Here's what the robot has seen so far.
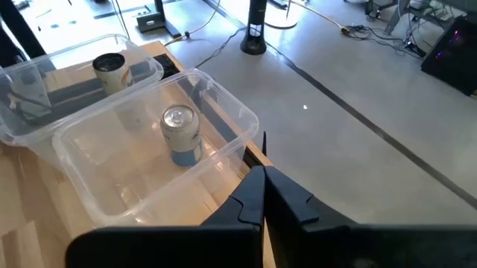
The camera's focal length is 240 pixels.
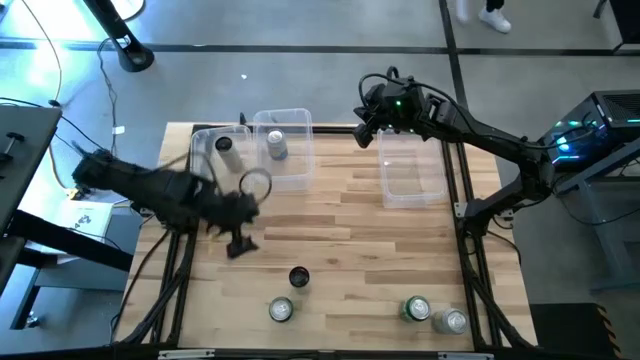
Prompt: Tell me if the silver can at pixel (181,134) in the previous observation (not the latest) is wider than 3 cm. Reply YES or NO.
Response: YES

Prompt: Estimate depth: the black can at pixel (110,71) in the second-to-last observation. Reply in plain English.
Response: Its depth is about 42.6 cm.

